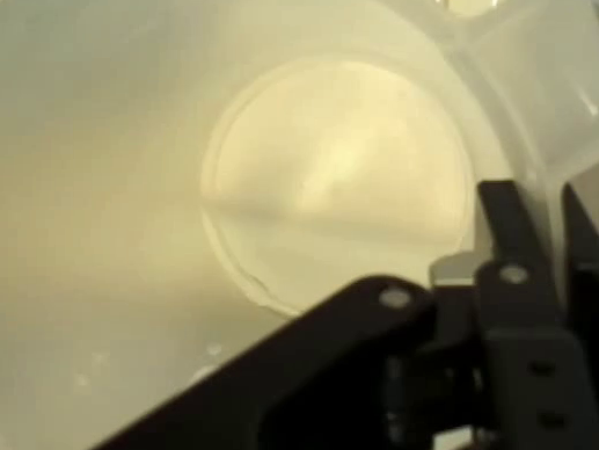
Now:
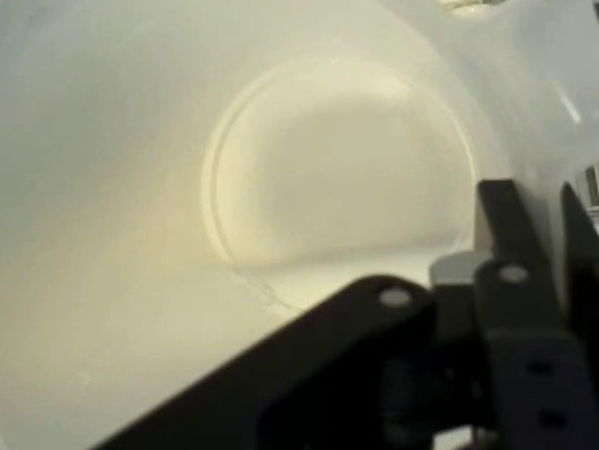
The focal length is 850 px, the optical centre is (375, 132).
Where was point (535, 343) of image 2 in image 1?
on the gripper
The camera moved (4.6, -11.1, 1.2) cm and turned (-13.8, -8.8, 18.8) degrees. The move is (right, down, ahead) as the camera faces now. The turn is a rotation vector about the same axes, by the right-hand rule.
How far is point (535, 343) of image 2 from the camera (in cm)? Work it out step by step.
Match in image 1: it moves with the camera, so can't triangulate
Estimated depth ≈ 10.2 cm
